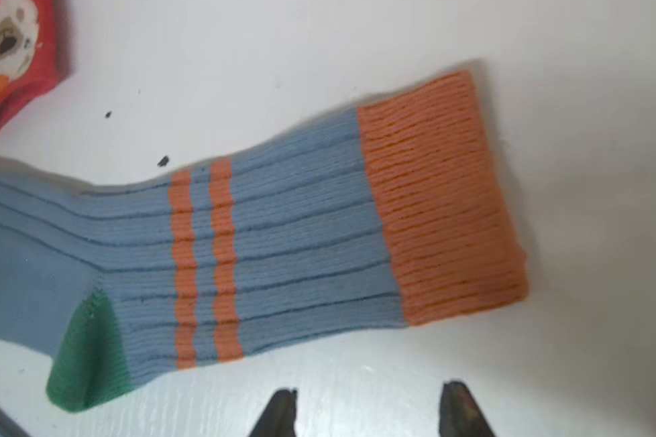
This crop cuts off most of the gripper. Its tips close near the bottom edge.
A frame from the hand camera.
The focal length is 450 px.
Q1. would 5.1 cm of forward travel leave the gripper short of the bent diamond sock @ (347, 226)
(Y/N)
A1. Y

